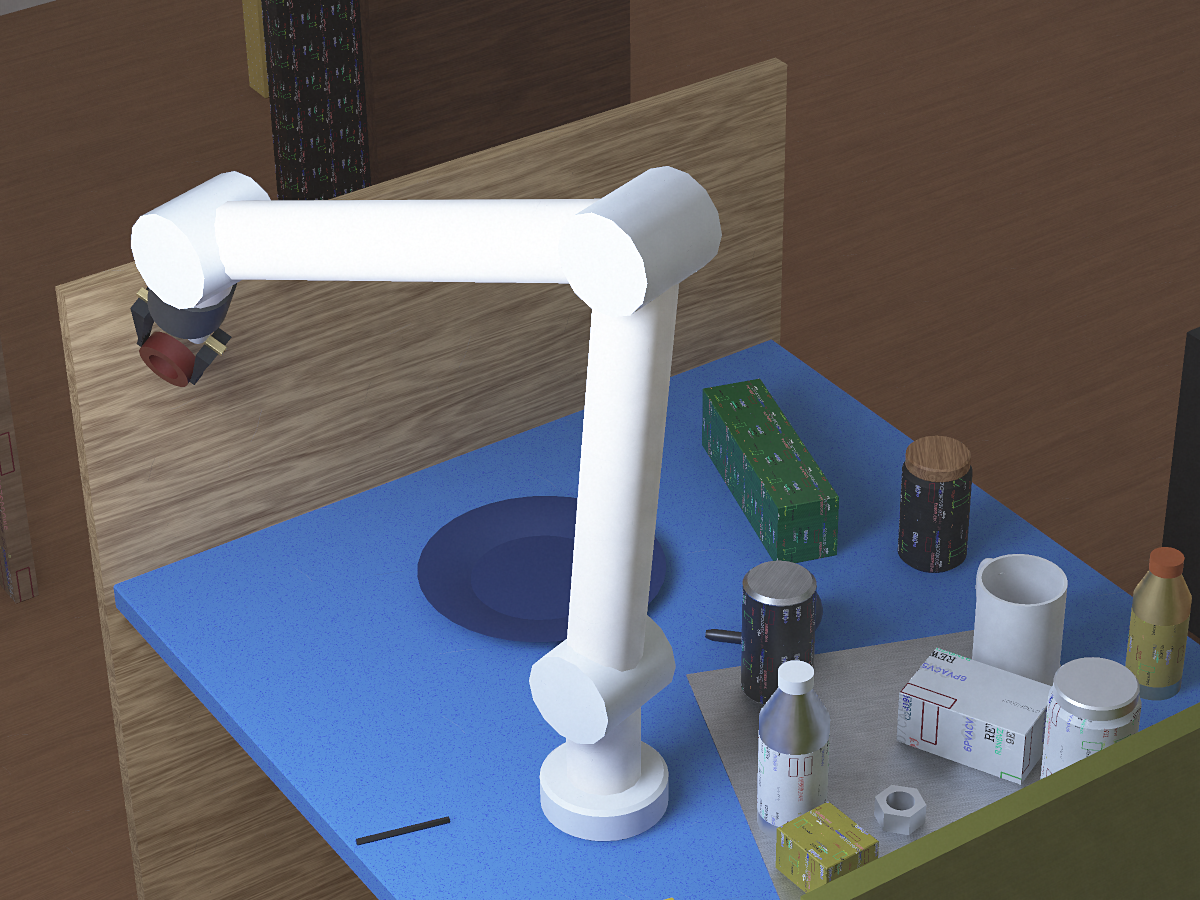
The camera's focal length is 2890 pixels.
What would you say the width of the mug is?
About 0.08 metres
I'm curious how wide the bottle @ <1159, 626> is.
About 0.05 metres
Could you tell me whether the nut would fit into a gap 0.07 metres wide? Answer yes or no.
Yes
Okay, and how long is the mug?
About 0.11 metres
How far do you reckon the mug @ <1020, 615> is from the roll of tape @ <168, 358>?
About 0.80 metres
